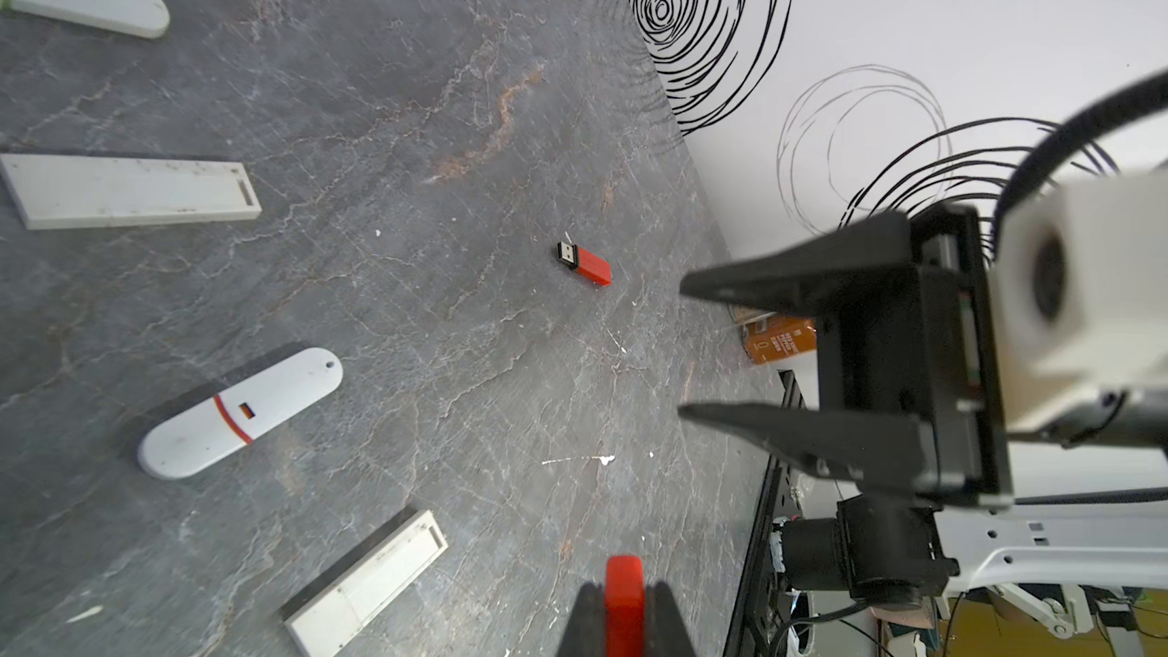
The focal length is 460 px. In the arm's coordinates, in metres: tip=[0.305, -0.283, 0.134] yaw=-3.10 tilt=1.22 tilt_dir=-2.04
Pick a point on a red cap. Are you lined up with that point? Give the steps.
Red cap: pixel (624, 637)
Spot straight below the gripper: (347, 603)
Error right in the picture ≈ -0.005 m, after correcting for the viewing angle (in raw pixels, the point is right of the landing spot)
Error up in the picture ≈ -0.006 m
Picture right, in the arm's axes = (cos(yaw), sin(yaw)) = (cos(-3.10), sin(-3.10)) = (-0.999, -0.042)
Picture up, in the arm's axes = (-sin(yaw), cos(yaw)) = (0.042, -0.999)
Move = error right × picture right + error up × picture up = -0.005 × (-0.999, -0.042) + (-0.006) × (0.042, -0.999) = (0.005, 0.006) m
New position = tip + move = (0.305, -0.283) + (0.005, 0.006) = (0.310, -0.277) m
Length of the move = √(0.005² + 0.006²) = 0.008 m
Lined up (within 0.02 m)? 0.008 < 0.02, so yes
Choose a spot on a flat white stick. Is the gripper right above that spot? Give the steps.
Flat white stick: pixel (128, 191)
Spot straight below the gripper: (347, 603)
Error right in the picture ≈ -0.096 m
Error up in the picture ≈ 0.105 m
Picture right, in the arm's axes = (cos(yaw), sin(yaw)) = (cos(-3.10), sin(-3.10)) = (-0.999, -0.042)
Picture up, in the arm's axes = (-sin(yaw), cos(yaw)) = (0.042, -0.999)
Move = error right × picture right + error up × picture up = -0.096 × (-0.999, -0.042) + 0.105 × (0.042, -0.999) = (0.100, -0.101) m
New position = tip + move = (0.305, -0.283) + (0.100, -0.101) = (0.405, -0.384) m
Length of the move = √(0.100² + (-0.101)²) = 0.142 m
Lined up (within 0.02 m)? 0.142 ≥ 0.02, so no
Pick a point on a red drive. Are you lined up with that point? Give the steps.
Red drive: pixel (584, 264)
Spot straight below the gripper: (347, 603)
Error right in the picture ≈ 0.108 m
Error up in the picture ≈ 0.201 m
Picture right, in the arm's axes = (cos(yaw), sin(yaw)) = (cos(-3.10), sin(-3.10)) = (-0.999, -0.042)
Picture up, in the arm's axes = (-sin(yaw), cos(yaw)) = (0.042, -0.999)
Move = error right × picture right + error up × picture up = 0.108 × (-0.999, -0.042) + 0.201 × (0.042, -0.999) = (-0.099, -0.205) m
New position = tip + move = (0.305, -0.283) + (-0.099, -0.205) = (0.206, -0.488) m
Length of the move = √((-0.099)² + (-0.205)²) = 0.228 m
Lined up (within 0.02 m)? 0.228 ≥ 0.02, so no
